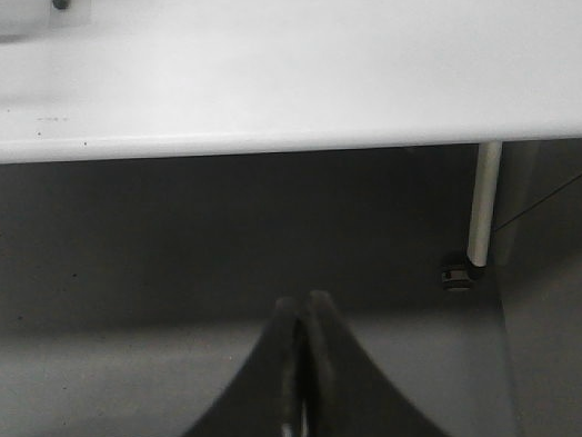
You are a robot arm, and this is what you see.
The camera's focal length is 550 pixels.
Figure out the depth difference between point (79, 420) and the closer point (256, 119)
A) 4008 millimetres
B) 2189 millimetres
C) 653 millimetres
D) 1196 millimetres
C)
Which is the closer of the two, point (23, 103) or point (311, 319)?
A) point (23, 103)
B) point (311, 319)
B)
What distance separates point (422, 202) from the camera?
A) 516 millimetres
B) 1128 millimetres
B)
